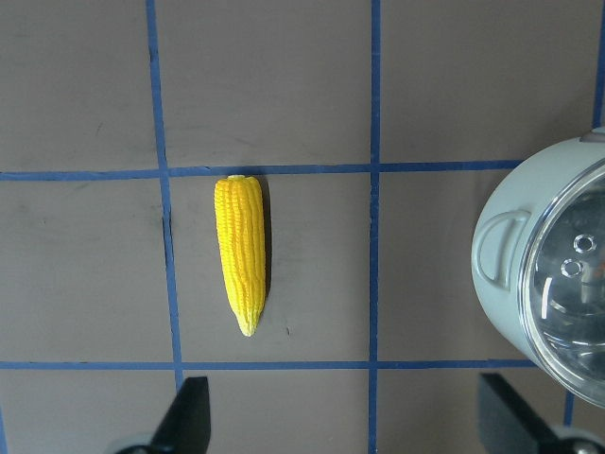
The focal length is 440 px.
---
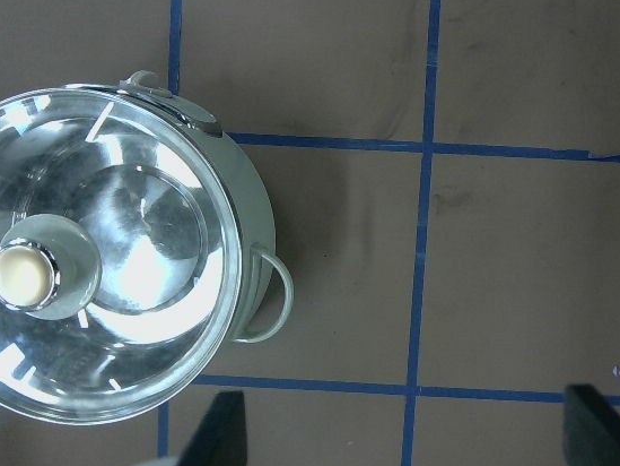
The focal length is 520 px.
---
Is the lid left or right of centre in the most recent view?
Left.
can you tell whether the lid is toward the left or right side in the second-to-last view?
Right.
